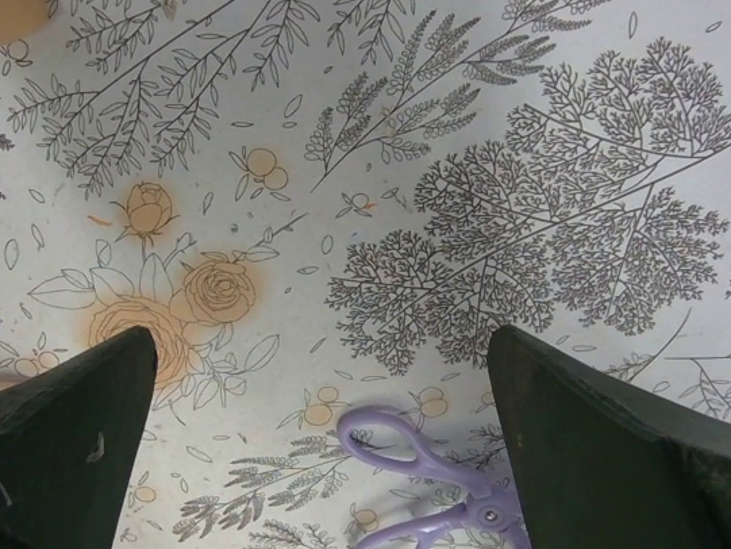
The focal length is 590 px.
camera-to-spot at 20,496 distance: 8.1 centimeters
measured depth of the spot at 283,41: 18.3 centimeters
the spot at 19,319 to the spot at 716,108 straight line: 26.2 centimeters
